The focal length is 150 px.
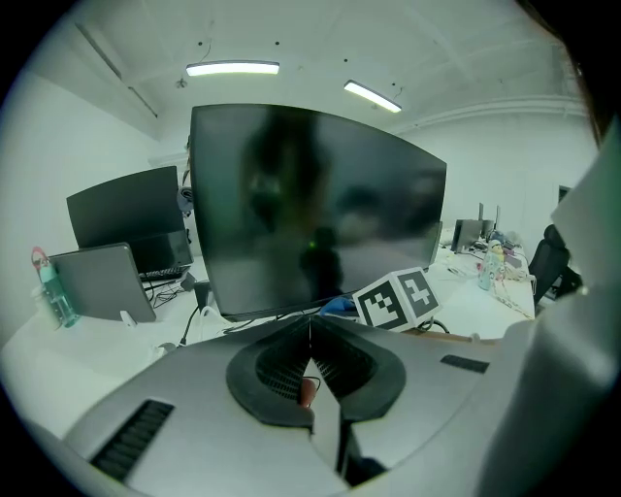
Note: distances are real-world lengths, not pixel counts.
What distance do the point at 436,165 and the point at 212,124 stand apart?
502 millimetres

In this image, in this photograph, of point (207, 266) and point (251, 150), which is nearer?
point (251, 150)

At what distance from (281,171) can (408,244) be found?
1.136 feet

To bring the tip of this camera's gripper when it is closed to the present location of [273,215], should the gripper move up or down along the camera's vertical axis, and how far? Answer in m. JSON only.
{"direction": "up", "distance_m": 0.099}

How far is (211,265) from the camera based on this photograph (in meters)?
0.201

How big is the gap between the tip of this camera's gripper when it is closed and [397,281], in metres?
0.095

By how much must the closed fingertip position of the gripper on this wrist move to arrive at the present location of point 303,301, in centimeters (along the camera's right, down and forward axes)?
(-2.0, 5.6, 16.9)

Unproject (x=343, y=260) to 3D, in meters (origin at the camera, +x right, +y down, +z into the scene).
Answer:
(0.067, 0.028, 0.278)

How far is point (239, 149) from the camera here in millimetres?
165

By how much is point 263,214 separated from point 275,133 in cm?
11.7

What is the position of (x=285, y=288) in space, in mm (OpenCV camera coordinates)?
(-43, 77, 256)

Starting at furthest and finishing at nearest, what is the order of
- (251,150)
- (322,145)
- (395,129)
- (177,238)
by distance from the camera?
(395,129) > (177,238) > (322,145) > (251,150)

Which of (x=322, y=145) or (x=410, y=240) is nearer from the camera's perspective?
(x=322, y=145)

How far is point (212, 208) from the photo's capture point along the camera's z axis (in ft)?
0.586

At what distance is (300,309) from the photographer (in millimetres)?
283

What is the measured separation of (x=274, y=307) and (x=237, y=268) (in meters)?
0.104

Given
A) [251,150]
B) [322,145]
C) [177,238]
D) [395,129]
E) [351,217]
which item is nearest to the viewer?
[251,150]

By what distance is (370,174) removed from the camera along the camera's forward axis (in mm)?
238

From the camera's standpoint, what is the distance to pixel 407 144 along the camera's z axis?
0.244 m

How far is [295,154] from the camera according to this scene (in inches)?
7.50

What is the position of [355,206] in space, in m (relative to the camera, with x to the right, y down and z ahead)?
(0.082, -0.071, 0.249)

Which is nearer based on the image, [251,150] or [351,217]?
[251,150]

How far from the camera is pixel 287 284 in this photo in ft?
0.837

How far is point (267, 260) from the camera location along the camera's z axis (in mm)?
228

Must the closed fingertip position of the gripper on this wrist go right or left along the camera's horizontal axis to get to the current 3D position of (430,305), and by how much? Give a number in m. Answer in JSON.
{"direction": "right", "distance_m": 0.136}

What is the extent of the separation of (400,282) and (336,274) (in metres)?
0.148

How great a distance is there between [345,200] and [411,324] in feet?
0.664
